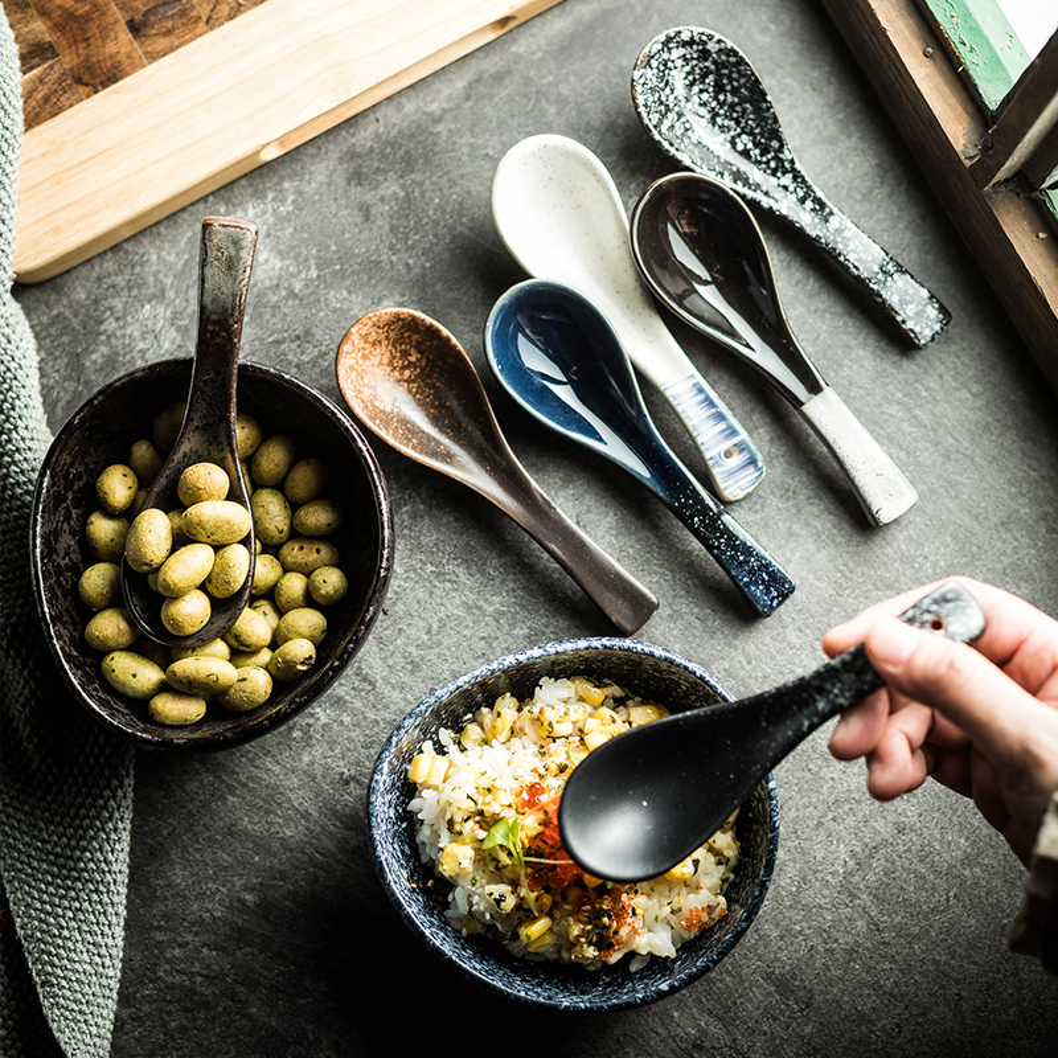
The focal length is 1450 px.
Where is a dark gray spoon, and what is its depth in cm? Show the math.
Pixel: (717, 757)
Edges: (566, 848), (975, 602)
Apparent size = √((975 - 566)² + (848 - 602)²) = 477 px
Physical size ≈ 13.8 cm
Depth = focal length · physical size / apparent size = 1450 · 13.8 / 477 = 41.9 cm
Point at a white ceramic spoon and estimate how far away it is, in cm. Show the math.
Pixel: (603, 270)
Edges: (516, 146), (751, 489)
Apparent size = √((751 - 516)² + (489 - 146)²) = 416 px
Physical size ≈ 14.9 cm
Depth = focal length · physical size / apparent size = 1450 · 14.9 / 416 = 51.9 cm
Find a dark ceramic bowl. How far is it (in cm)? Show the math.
Pixel: (487, 952)
Edges: (411, 710), (721, 956)
Apparent size = √((721 - 411)² + (956 - 710)²) = 396 px
Physical size ≈ 12.3 cm
Depth = focal length · physical size / apparent size = 1450 · 12.3 / 396 = 45.0 cm
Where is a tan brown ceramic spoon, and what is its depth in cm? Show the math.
Pixel: (205, 419)
Edges: (173, 646), (233, 221)
Apparent size = √((233 - 173)² + (646 - 221)²) = 429 px
Physical size ≈ 13.3 cm
Depth = focal length · physical size / apparent size = 1450 · 13.3 / 429 = 45.0 cm
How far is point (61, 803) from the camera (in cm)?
47.4
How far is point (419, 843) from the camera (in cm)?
46.2
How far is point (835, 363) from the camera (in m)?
0.525
